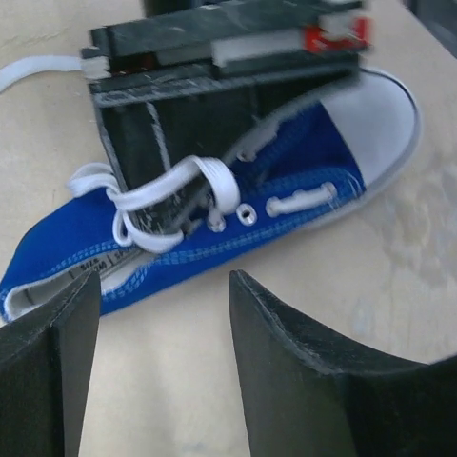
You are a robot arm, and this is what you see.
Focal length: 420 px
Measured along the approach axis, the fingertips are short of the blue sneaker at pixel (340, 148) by 0.094 m.
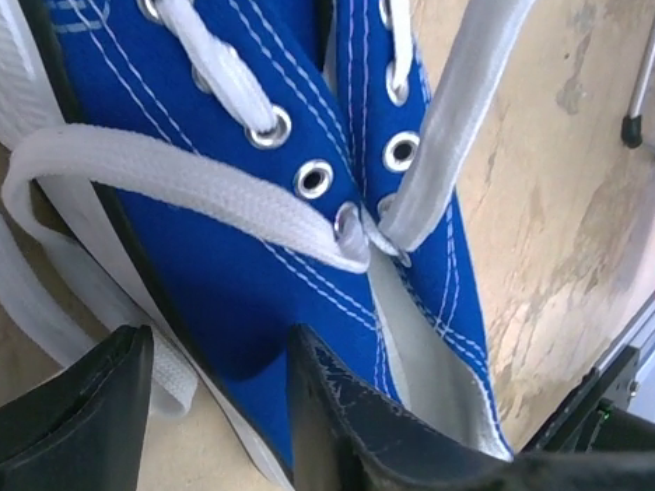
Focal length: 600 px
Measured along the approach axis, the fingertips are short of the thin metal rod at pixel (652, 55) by 0.251 m.
